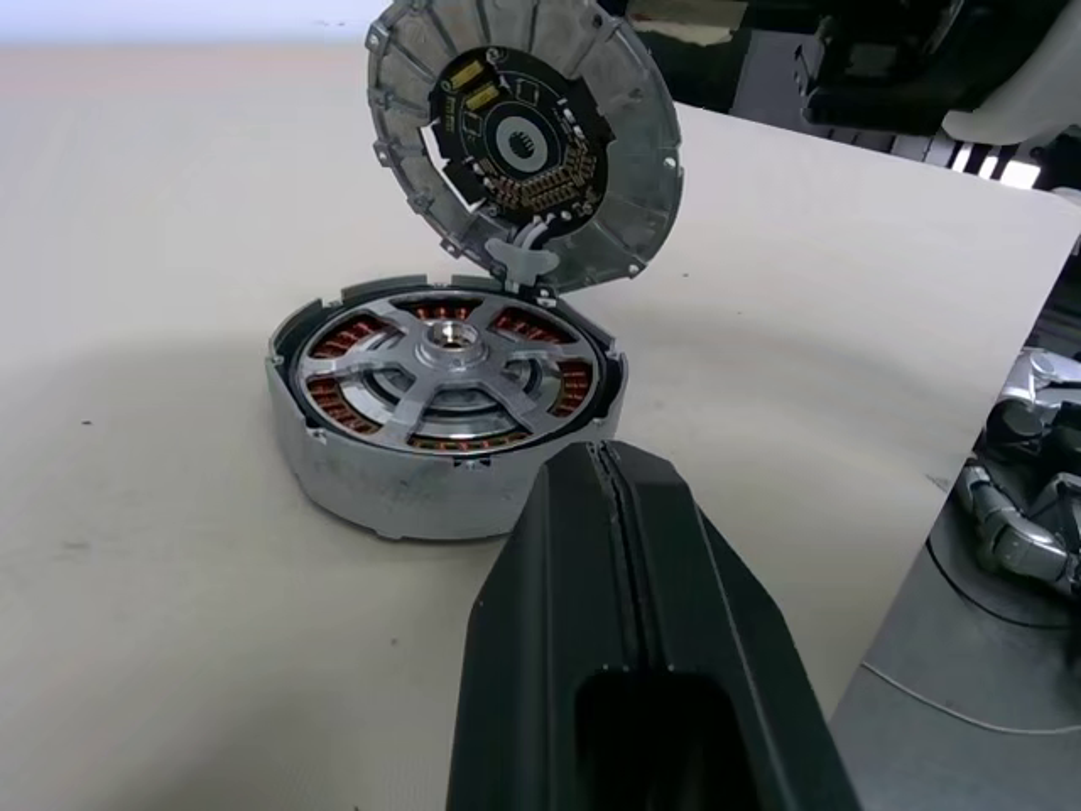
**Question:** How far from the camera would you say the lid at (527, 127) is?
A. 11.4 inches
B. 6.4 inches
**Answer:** B

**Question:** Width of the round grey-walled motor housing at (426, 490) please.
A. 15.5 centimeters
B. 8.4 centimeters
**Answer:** B

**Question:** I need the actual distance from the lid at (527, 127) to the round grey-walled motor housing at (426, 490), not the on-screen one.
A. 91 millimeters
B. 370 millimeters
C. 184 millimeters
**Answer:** A

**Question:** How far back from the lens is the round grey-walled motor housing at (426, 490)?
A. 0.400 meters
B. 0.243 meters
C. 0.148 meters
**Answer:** C

